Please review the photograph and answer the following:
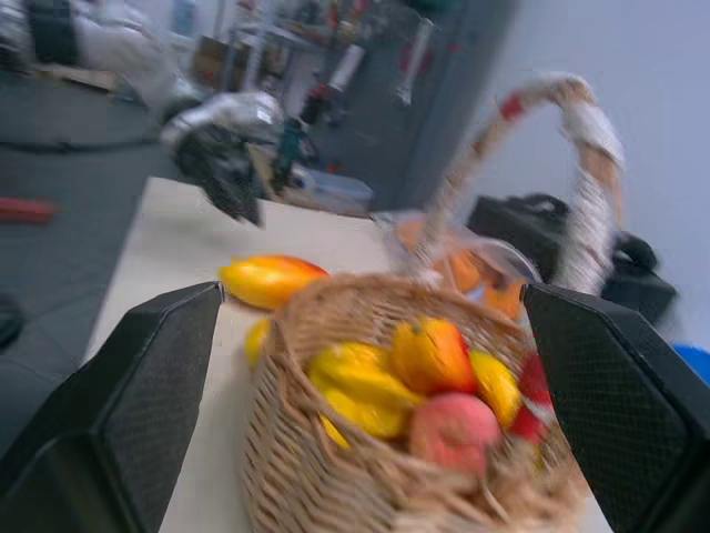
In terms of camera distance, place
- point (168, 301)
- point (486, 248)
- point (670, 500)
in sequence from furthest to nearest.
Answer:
point (486, 248)
point (168, 301)
point (670, 500)

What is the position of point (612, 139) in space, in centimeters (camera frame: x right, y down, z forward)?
(9.9, -4.8, 16.6)

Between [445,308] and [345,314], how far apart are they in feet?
0.266

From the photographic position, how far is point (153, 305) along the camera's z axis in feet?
0.251

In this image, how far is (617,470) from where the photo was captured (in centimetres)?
6.8

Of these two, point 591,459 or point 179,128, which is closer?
point 591,459

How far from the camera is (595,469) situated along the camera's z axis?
0.073 metres

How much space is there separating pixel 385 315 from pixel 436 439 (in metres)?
0.103

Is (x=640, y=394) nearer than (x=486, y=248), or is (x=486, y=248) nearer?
(x=640, y=394)

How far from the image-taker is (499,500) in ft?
0.540

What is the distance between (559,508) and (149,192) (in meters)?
0.612

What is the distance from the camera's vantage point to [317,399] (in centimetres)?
19.3

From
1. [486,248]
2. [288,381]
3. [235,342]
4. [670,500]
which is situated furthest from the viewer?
[486,248]

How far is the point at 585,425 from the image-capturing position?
7.6 centimetres

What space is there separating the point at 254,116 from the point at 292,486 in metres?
0.346

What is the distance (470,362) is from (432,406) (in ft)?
0.144

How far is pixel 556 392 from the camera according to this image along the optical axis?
0.087 metres

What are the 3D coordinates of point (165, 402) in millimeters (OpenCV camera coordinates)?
(-30, 22, 70)

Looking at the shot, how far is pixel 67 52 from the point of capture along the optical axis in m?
0.384

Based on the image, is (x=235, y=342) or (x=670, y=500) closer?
(x=670, y=500)

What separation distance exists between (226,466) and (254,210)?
0.958ft

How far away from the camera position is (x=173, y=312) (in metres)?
0.075

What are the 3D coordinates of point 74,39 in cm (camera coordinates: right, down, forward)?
(-24.4, -19.9, 37.9)
